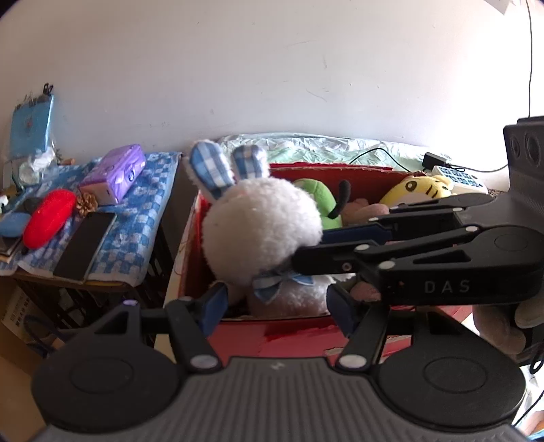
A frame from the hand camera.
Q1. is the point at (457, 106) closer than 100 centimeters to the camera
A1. Yes.

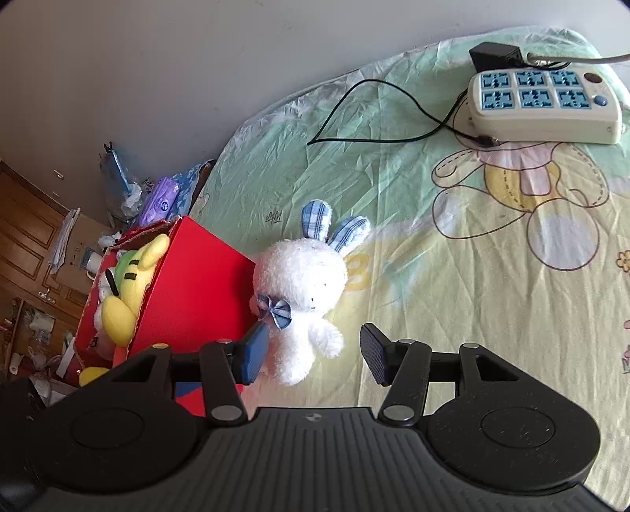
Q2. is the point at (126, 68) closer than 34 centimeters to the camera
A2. No.

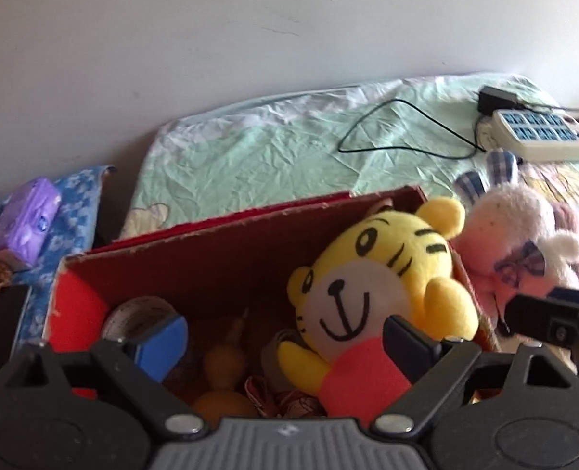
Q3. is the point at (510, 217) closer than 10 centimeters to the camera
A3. No.

